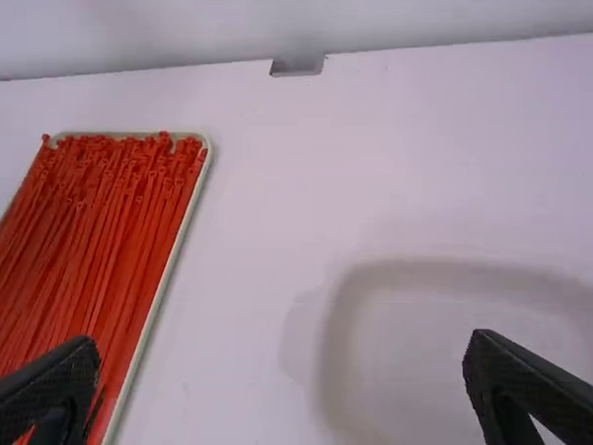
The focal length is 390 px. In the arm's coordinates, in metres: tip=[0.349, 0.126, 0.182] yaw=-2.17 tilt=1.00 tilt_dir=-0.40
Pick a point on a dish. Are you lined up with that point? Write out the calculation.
Dish: at (427, 346)
Going straight down, the gripper lands at: (374, 403)
Offset right in the image ~ 0.043 m
Offset up in the image ~ 0.035 m
Image right, in the arm's axes = (cos(yaw), sin(yaw)) = (cos(-2.17), sin(-2.17)) = (-0.564, -0.826)
Image up, in the arm's axes = (-sin(yaw), cos(yaw)) = (0.826, -0.564)
Move = offset right * image right + offset up * image up = 0.043 * (-0.564, -0.826) + 0.035 * (0.826, -0.564) = (0.005, -0.055) m
Target = tip + move = (0.349, 0.126) + (0.005, -0.055) = (0.354, 0.071) m
Length of the move = sqrt(0.005**2 + (-0.055)**2) = 0.055 m
Lined up (within 0.02 m)? 0.055 >= 0.02, so no
